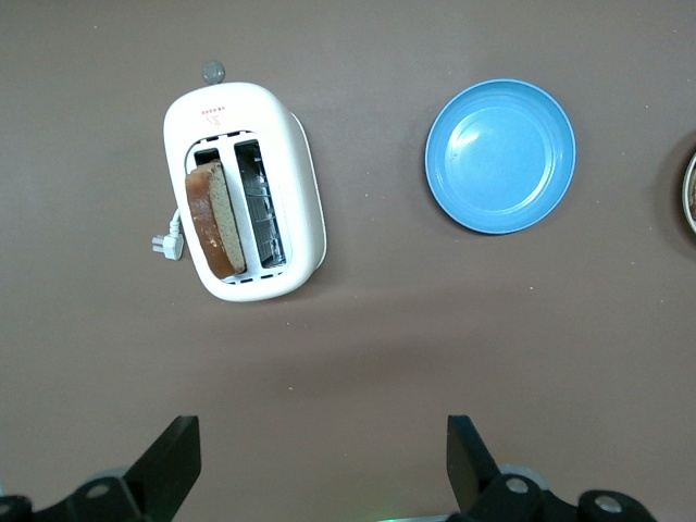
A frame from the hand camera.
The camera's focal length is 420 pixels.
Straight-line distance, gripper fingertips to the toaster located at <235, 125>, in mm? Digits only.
336
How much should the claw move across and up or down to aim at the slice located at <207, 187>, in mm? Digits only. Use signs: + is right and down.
-115, -112
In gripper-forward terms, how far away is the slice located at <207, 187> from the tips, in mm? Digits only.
210
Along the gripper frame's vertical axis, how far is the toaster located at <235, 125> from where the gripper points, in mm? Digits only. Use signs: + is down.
-177
